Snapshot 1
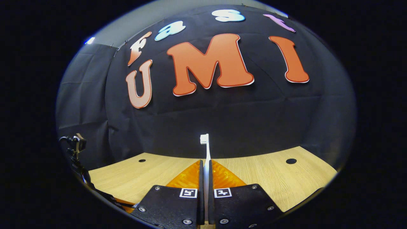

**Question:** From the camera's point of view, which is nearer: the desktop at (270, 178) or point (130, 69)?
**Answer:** The desktop at (270, 178)

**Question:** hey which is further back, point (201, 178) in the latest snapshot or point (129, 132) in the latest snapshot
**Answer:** Point (129, 132) in the latest snapshot

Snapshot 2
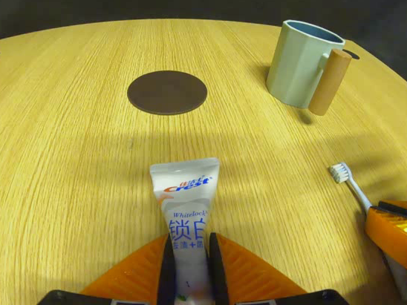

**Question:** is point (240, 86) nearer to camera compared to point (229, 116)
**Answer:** No

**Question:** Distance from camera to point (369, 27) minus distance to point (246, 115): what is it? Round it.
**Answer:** 30 cm

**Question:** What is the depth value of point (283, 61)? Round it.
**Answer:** 25 cm

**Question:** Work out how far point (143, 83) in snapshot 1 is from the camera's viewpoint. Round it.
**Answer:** 46 cm

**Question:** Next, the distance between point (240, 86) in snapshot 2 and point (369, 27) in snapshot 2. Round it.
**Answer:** 70 cm

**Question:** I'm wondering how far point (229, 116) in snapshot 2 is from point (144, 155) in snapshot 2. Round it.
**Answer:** 10 cm

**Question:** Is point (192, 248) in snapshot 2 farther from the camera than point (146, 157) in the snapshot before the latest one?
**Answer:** No

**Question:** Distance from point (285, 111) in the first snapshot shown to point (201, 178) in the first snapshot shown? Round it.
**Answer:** 43 cm

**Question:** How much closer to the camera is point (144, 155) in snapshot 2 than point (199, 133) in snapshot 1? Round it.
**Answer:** 25 cm

